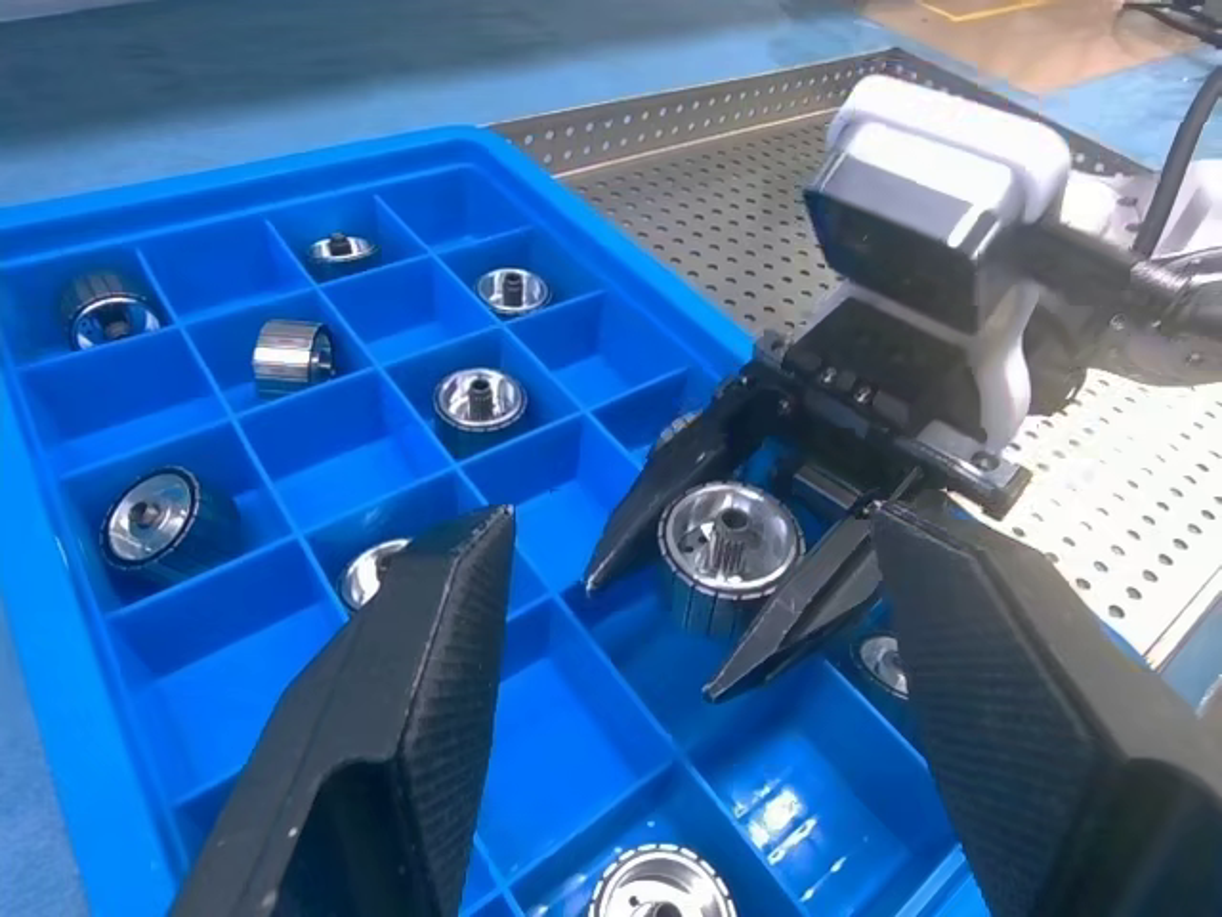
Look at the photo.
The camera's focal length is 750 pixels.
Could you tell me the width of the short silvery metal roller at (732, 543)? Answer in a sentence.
The physical width of the short silvery metal roller at (732, 543) comes out to 3.2 centimeters.
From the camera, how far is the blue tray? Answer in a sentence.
Relative to the camera, the blue tray sits at a depth of 21.3 centimeters.
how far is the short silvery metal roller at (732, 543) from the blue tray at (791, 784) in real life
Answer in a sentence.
The vector from the blue tray at (791, 784) to the short silvery metal roller at (732, 543) has a length of 8.2 centimeters.
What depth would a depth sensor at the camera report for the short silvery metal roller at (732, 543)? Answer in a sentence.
The depth at the short silvery metal roller at (732, 543) is 18.0 centimeters.
